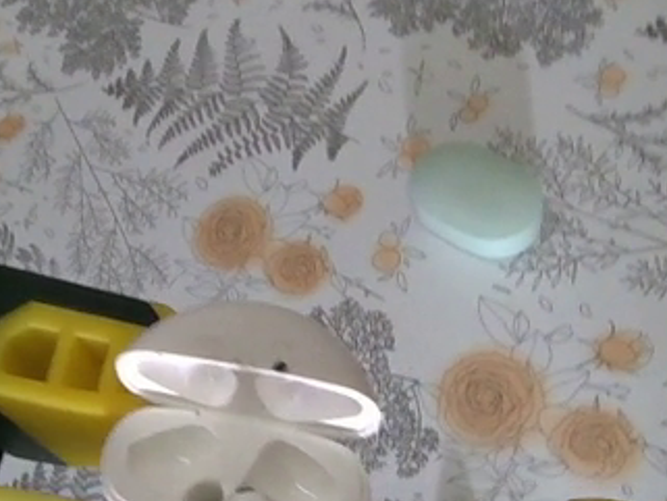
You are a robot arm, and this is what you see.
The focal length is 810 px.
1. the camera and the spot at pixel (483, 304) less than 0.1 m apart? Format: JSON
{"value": false}
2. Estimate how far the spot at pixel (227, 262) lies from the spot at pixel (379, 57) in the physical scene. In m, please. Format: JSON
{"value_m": 0.137}
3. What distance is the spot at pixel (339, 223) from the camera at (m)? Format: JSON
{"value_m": 0.393}
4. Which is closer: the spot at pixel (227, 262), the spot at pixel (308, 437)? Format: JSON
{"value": "spot at pixel (308, 437)"}
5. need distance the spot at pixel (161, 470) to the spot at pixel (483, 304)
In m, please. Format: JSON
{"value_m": 0.235}
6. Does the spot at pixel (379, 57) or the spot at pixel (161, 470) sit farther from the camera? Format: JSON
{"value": "spot at pixel (379, 57)"}
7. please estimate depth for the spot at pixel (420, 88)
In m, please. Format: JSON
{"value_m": 0.416}
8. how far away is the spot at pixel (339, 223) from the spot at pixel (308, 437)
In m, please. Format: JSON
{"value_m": 0.251}
